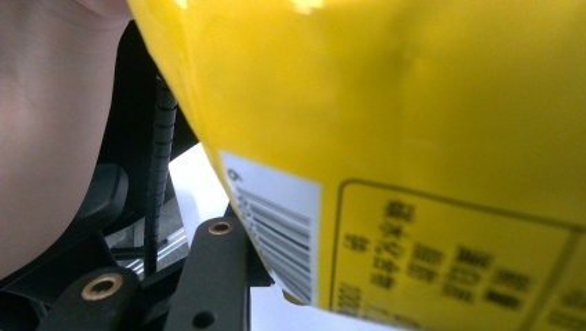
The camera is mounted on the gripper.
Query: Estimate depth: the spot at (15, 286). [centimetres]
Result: Approximately 25.6 centimetres.
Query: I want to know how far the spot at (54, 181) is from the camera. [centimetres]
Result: Around 17.5 centimetres.
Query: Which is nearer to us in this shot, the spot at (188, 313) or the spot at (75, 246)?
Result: Closer: the spot at (188, 313)
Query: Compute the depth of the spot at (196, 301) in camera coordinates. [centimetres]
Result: 6.7 centimetres from the camera.
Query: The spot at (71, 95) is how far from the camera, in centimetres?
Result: It's about 15.3 centimetres away.
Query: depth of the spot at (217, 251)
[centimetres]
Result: It's 8.5 centimetres away.
